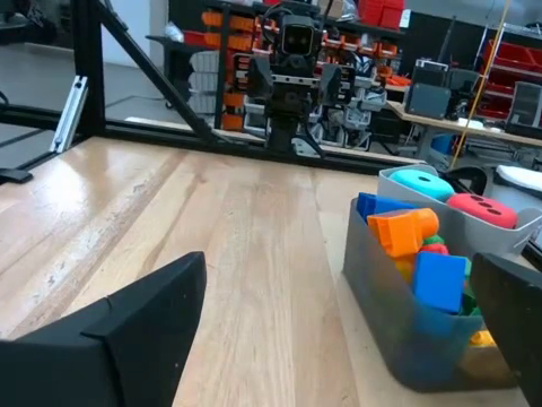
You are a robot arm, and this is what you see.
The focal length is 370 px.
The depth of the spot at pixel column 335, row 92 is 544 millimetres.
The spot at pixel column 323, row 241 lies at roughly 467 millimetres from the camera.
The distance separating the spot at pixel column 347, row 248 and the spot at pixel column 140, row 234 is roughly 233 millimetres.
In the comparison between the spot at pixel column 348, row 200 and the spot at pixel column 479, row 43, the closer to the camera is the spot at pixel column 348, row 200.
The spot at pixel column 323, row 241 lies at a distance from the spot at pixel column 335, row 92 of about 232 millimetres.
